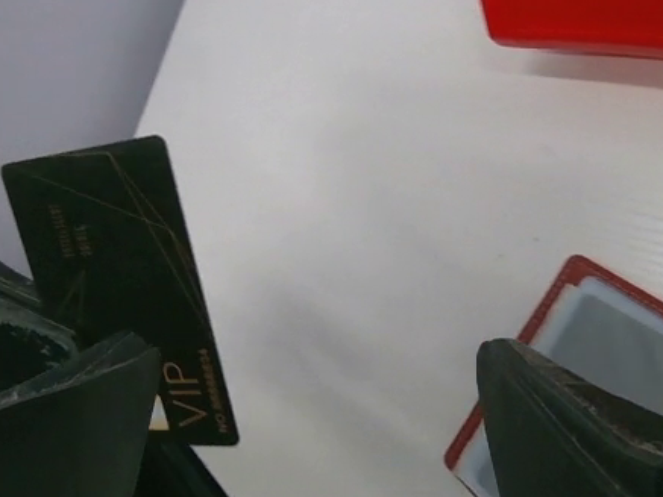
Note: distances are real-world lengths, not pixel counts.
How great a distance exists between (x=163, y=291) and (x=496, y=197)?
0.176 metres

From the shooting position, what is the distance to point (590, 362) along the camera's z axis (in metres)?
0.234

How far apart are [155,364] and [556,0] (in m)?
0.196

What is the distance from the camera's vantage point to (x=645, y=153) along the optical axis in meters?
0.248

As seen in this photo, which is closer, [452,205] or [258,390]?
[452,205]

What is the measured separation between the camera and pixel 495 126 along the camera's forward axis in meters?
0.306

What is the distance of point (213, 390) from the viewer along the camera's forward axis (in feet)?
0.562

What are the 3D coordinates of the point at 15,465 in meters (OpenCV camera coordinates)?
(-0.040, 0.028, 0.081)

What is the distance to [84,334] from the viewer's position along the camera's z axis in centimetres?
18.1

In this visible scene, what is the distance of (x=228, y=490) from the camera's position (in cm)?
38.8

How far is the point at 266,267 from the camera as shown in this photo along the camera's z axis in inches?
16.41

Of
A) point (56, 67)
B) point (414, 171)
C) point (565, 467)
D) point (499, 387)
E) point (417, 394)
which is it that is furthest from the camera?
point (56, 67)

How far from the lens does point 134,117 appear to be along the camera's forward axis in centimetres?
67.6

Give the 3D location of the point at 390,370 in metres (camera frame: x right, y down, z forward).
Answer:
(0.029, 0.059, 0.316)

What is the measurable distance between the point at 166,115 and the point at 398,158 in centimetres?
31.7

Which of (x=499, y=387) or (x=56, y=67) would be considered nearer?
(x=499, y=387)

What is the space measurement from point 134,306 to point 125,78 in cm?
54.5

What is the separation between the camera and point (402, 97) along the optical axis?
1.177ft

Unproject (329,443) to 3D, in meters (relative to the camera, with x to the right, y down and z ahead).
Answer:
(-0.001, 0.101, 0.334)

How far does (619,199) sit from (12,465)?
232mm

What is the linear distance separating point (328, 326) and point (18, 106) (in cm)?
42.9

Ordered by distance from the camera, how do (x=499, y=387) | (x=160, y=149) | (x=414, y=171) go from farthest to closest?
(x=414, y=171) > (x=160, y=149) > (x=499, y=387)

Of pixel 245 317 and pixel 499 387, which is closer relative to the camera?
pixel 499 387
